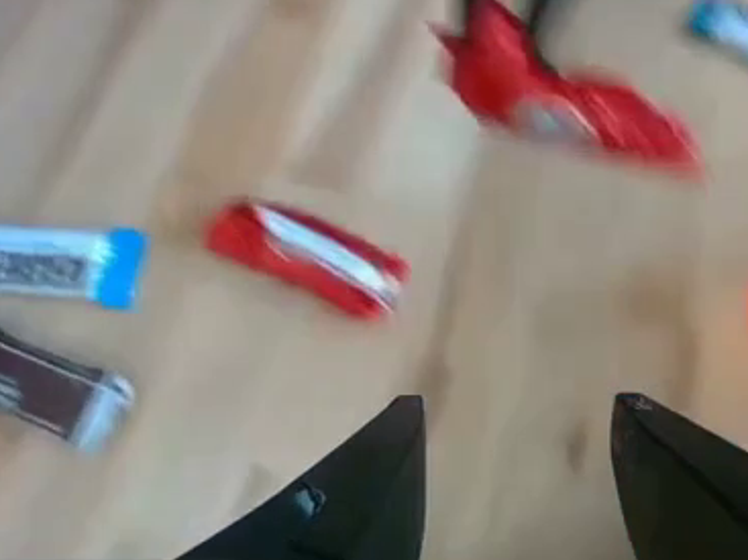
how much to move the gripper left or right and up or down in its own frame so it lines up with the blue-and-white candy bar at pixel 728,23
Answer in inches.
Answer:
Move 5.2 inches to the right and 3.2 inches up.
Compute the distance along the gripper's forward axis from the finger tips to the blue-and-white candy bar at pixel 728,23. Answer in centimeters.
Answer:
30.8 centimeters from the fingertips.
